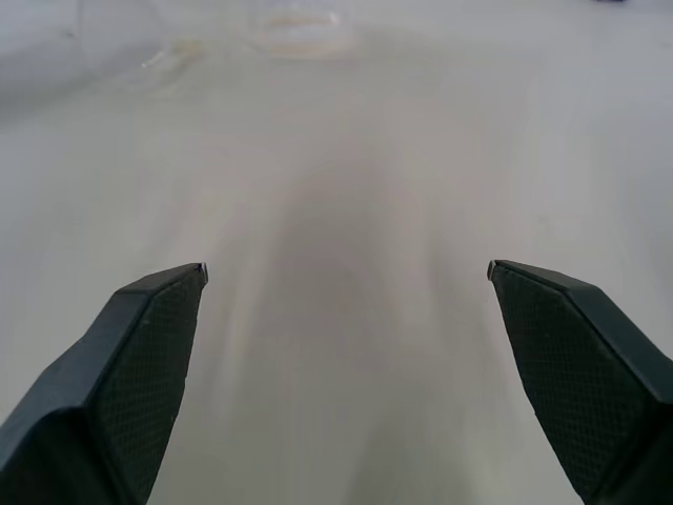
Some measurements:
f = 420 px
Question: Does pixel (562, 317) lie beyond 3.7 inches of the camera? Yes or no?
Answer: No

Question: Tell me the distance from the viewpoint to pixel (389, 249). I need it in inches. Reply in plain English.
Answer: In this image, the depth of pixel (389, 249) is roughly 7.0 inches.

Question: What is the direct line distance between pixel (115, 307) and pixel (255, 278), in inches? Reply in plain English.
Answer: The 3D distance between pixel (115, 307) and pixel (255, 278) comes to 4.0 inches.

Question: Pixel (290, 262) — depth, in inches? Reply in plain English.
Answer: Looking through the camera, pixel (290, 262) is about 6.9 inches away.

